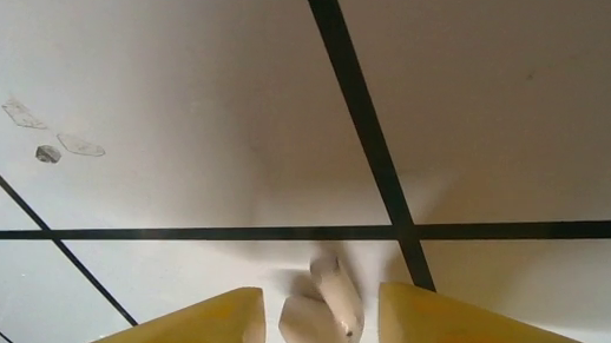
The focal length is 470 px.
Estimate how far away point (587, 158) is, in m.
0.063
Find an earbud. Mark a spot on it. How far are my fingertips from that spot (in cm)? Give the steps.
Where the fingertips would meet: at (320, 309), depth ~ 9.3 cm
Earbud: at (322, 330), depth ~ 9.3 cm
Forward = object depth - fingertip depth = 9.3 - 9.3 = 0.0 cm
Right of the fingertips ~ 0.0 cm
Down from the fingertips ~ 0.4 cm
Straight-line distance = sqrt(forward**2 + right**2 + down**2) = sqrt(0.0**2 + 0.0**2 + 0.4**2) = 0.4 cm
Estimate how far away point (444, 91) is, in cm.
6.3
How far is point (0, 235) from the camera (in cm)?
13.9
